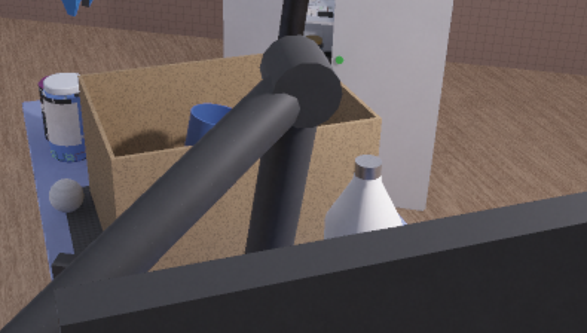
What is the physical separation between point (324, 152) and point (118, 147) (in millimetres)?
402

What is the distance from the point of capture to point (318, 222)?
1.23 metres

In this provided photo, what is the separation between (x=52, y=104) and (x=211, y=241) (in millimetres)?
459

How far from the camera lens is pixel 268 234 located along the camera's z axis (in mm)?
835

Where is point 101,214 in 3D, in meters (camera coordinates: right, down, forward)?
(-0.308, 0.077, 1.270)

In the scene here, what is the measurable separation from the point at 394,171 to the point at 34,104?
146.9 centimetres

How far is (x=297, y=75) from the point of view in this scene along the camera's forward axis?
2.421ft

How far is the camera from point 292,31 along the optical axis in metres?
1.56

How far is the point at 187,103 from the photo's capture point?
1381 millimetres

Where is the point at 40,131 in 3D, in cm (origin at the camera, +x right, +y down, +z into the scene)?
(-51.0, -7.1, 159.2)

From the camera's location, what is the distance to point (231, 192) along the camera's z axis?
114.4cm

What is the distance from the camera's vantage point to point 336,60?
2.65 meters

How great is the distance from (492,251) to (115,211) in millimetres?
850

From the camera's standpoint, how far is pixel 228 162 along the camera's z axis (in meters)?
0.71

